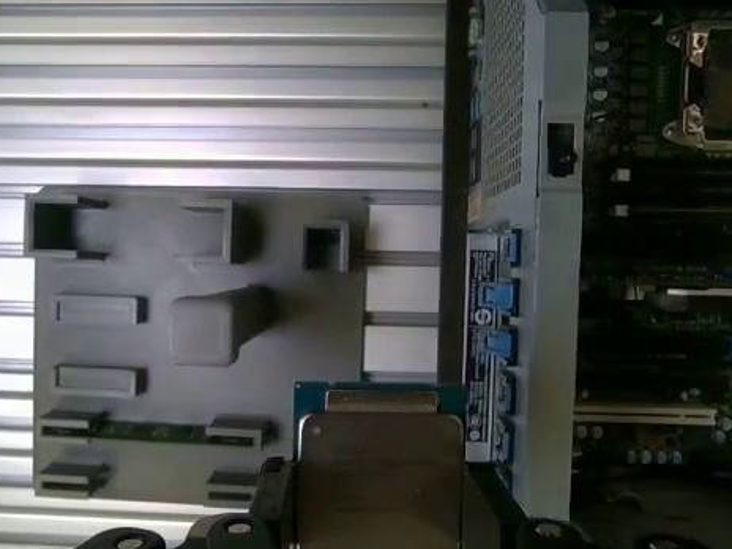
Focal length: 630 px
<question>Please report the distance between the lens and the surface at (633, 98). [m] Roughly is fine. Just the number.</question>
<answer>0.38</answer>
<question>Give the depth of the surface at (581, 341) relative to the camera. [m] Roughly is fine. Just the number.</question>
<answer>0.39</answer>
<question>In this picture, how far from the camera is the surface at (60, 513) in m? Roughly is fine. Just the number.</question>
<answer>0.41</answer>
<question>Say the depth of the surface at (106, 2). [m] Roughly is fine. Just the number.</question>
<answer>0.41</answer>
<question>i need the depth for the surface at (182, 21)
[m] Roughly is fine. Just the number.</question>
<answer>0.41</answer>
